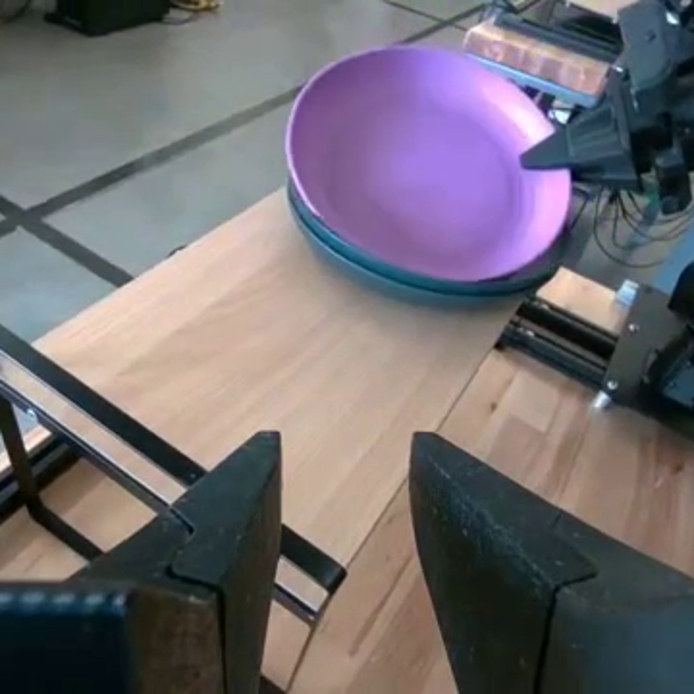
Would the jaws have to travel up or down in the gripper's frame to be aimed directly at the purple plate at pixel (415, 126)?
up
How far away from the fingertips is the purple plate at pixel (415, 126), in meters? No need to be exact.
0.42
